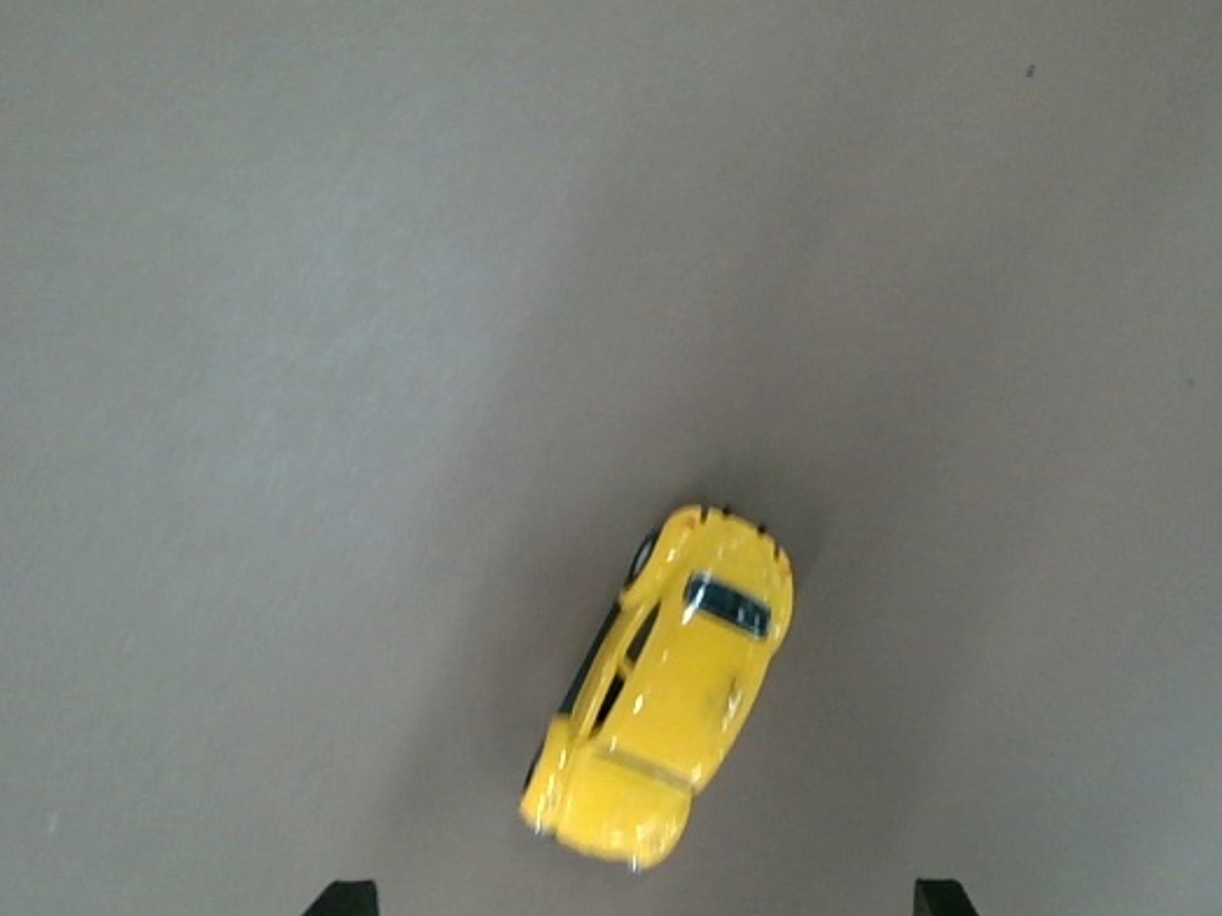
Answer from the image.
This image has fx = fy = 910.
Input: How wide must the gripper open to fit around the yellow car?
[A] 47 millimetres
[B] 22 millimetres
Output: [A]
Input: In the real world, how long is the yellow car?
[A] 68 millimetres
[B] 31 millimetres
[C] 102 millimetres
[D] 46 millimetres
Output: [C]
